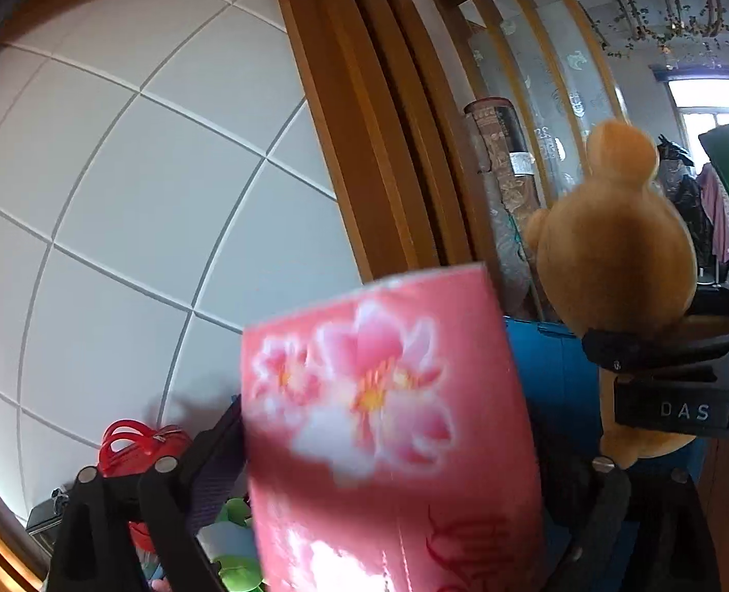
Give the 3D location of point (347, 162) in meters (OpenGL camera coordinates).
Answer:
(-0.044, 0.332, -0.737)

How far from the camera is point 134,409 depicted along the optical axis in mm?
575

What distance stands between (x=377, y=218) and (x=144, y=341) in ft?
2.14

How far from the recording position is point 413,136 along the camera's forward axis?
0.81 metres

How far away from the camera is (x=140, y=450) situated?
480 mm

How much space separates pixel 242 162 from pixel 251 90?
0.722ft

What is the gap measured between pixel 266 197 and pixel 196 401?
537 mm

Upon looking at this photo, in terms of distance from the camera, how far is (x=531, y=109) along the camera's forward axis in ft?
3.47

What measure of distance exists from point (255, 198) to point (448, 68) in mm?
1062

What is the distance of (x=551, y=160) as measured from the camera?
1.11m

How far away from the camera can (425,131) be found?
0.82m

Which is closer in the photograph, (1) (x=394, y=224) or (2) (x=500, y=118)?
(1) (x=394, y=224)

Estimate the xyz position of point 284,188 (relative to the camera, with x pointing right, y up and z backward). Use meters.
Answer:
(-0.209, 0.278, -0.769)

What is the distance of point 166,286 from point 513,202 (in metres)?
1.15

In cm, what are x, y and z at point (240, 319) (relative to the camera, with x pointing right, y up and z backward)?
(-30.2, -5.5, -72.8)

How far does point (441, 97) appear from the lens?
84.8cm

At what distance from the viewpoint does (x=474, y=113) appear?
101.2 centimetres

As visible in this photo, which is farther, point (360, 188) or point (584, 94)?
point (584, 94)

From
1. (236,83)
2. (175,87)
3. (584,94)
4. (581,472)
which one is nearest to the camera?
(581,472)

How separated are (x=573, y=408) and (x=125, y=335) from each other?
882 mm

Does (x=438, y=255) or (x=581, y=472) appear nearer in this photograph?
(x=581, y=472)

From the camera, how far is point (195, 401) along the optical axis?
0.66m

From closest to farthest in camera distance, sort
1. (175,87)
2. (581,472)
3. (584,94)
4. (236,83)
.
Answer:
1. (581,472)
2. (175,87)
3. (236,83)
4. (584,94)
